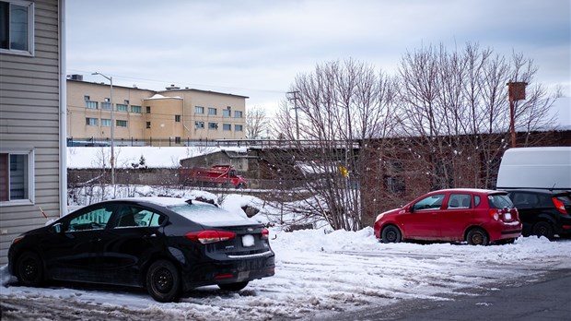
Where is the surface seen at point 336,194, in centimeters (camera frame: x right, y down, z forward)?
(204, 134, 2827)

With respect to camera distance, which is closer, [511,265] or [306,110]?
[511,265]

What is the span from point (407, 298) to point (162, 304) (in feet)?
12.1

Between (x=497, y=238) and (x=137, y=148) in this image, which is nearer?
(x=497, y=238)

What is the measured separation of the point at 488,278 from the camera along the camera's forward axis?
13.0 metres

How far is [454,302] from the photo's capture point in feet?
34.4

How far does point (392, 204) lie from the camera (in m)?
29.3

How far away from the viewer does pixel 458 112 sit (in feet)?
101

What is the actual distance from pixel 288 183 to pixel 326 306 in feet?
62.1

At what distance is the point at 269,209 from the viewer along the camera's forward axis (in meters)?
32.2

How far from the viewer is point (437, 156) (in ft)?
101

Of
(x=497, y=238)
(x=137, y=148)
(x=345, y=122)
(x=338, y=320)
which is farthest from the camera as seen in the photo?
(x=137, y=148)

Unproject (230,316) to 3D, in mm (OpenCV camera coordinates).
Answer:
(-725, 2065, 9367)

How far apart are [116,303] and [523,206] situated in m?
14.0

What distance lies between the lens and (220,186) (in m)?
43.5

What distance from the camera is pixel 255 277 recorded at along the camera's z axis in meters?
10.9

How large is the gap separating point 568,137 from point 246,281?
27618 mm

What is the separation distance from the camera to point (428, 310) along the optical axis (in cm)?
986

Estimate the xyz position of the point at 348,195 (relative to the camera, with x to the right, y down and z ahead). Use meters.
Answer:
(2.53, 1.38, 28.38)

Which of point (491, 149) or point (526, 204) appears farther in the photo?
point (491, 149)

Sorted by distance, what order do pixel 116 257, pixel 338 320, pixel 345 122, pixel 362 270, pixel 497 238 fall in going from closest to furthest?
pixel 338 320
pixel 116 257
pixel 362 270
pixel 497 238
pixel 345 122

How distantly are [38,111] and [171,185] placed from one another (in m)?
26.3

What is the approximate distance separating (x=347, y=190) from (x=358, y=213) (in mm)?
1028
